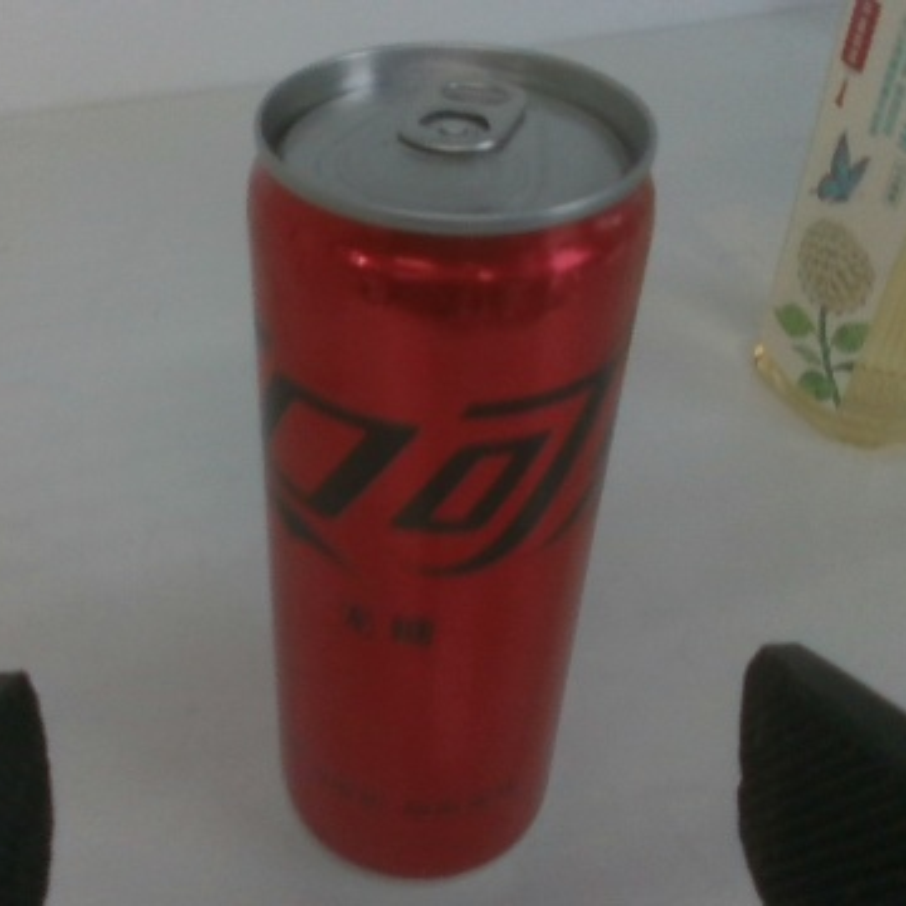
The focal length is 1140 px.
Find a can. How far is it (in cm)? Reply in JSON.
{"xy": [444, 454], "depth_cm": 15.9}
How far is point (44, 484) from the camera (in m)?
0.32
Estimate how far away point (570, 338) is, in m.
0.16
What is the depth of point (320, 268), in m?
0.15
